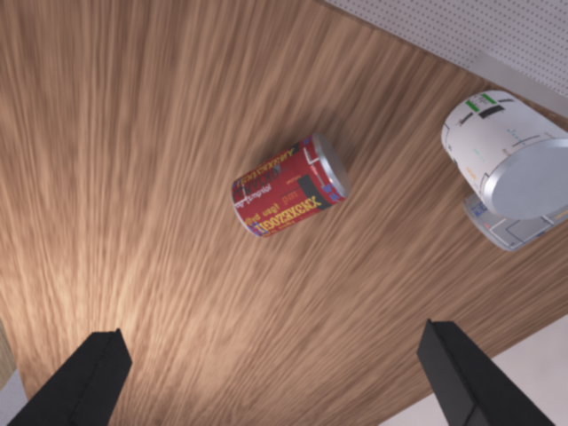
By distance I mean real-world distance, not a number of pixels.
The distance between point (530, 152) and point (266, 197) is 21cm.
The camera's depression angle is 51°.
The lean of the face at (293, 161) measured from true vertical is 26°.
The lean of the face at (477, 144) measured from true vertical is 0°.
